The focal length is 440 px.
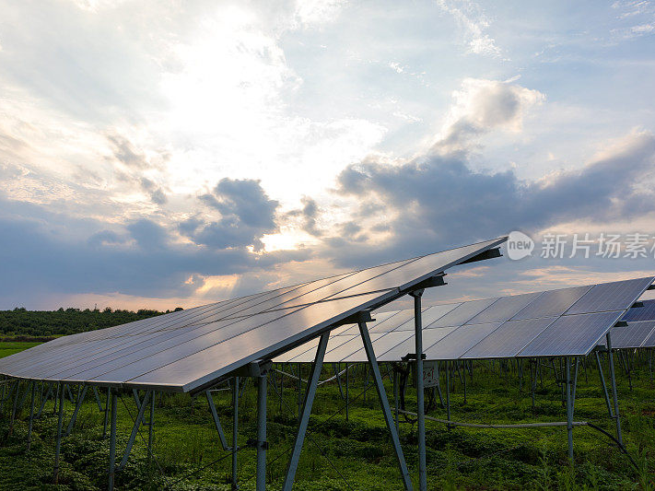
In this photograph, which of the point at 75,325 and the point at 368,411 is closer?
the point at 368,411

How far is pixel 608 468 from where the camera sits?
10.4 meters

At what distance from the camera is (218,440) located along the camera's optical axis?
15.6 m

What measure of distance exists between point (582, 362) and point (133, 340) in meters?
34.7

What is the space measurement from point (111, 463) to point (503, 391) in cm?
2031

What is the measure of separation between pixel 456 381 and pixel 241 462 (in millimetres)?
19862

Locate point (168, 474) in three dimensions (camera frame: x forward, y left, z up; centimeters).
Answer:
(1161, 415, -600)

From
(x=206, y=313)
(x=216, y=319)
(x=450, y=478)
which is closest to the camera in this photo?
(x=450, y=478)

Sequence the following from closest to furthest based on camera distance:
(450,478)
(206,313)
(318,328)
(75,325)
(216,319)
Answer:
(318,328)
(450,478)
(216,319)
(206,313)
(75,325)

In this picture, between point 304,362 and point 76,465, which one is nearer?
point 76,465

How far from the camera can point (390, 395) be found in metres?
24.7

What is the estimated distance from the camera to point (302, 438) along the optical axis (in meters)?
5.40

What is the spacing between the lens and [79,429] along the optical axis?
18072 mm

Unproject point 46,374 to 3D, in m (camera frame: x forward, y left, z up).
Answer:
(9.87, 6.16, -2.84)

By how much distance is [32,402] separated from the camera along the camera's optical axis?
14348mm

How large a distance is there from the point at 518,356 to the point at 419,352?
459 cm

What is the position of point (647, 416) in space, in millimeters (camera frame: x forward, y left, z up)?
(15570, -11624, -6249)

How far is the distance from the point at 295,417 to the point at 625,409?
13479 mm

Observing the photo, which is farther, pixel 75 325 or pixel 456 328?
pixel 75 325

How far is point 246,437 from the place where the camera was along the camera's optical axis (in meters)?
16.1

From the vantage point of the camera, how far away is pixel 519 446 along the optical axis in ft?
39.3

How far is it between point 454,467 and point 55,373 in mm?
9332

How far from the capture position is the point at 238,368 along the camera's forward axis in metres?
4.77
